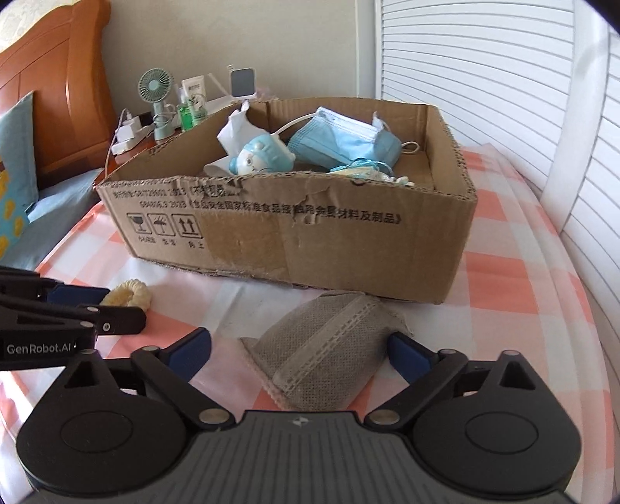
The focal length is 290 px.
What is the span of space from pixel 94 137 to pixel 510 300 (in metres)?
0.981

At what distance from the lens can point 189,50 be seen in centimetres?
69.4

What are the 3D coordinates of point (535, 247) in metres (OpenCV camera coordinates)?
(0.213, -0.017, 0.197)

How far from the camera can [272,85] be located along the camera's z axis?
0.827 m

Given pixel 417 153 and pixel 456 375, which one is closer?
pixel 456 375

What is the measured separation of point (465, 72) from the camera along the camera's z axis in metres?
0.387

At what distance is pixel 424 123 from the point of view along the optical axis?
0.299m

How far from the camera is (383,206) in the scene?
128mm

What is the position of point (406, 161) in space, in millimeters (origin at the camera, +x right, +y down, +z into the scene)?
(119, -116, 294)

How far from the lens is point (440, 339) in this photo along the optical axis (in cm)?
15.2

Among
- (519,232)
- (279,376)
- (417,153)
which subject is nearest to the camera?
(279,376)

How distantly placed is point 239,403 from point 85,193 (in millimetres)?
727

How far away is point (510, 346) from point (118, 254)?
0.329 metres

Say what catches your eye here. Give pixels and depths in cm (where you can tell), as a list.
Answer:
- bed headboard [50,101]
- cardboard box [295,244]: 16.1 cm
- grey fabric pouch [322,349]: 13.7 cm

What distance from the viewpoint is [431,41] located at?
1.471 feet

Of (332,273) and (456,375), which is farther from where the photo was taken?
(332,273)

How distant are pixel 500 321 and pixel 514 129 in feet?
1.184

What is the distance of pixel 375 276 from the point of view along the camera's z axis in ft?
0.525
